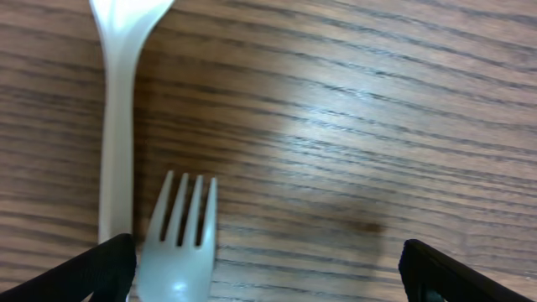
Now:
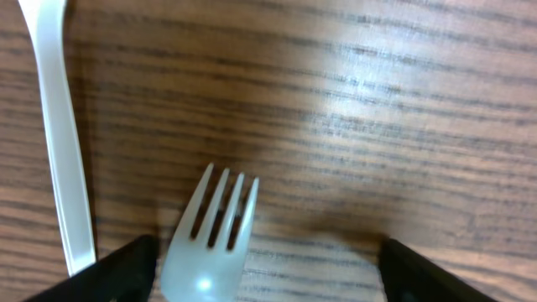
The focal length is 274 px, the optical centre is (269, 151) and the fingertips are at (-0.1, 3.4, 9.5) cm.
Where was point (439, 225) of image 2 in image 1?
[437, 243]
